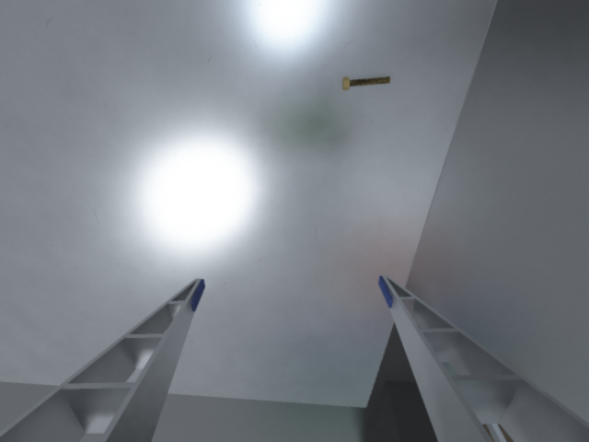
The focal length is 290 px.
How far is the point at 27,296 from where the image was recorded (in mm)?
336

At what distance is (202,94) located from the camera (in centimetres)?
22.5

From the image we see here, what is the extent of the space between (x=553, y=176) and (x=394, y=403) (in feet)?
4.65

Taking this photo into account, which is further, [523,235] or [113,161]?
[523,235]

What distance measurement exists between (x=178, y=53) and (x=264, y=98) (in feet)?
0.23

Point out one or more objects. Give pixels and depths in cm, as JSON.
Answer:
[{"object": "bolt", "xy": [363, 82], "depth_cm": 21.1}]

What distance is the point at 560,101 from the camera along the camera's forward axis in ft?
3.32

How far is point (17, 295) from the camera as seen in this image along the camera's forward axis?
33.6 cm

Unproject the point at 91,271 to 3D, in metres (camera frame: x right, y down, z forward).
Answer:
(-0.221, 0.055, 0.315)

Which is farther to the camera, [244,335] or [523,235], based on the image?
[523,235]

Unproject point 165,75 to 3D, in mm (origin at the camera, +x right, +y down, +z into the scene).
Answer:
(-98, -111, 219)

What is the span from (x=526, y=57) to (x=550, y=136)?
31.5 cm

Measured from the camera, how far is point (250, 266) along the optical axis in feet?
1.00

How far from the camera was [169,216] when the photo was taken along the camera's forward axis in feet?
0.91

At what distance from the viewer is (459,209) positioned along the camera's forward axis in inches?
48.20

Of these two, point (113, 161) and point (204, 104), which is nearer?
point (204, 104)

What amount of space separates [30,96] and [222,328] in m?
0.29

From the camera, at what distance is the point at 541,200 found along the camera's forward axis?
3.909 ft
